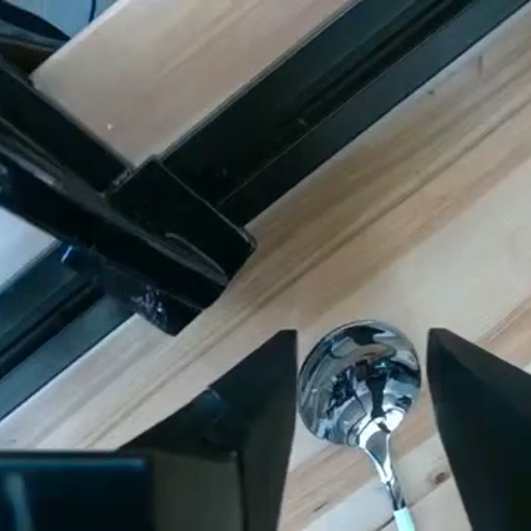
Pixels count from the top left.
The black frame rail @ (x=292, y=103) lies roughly 5.6 cm from the fingertips.
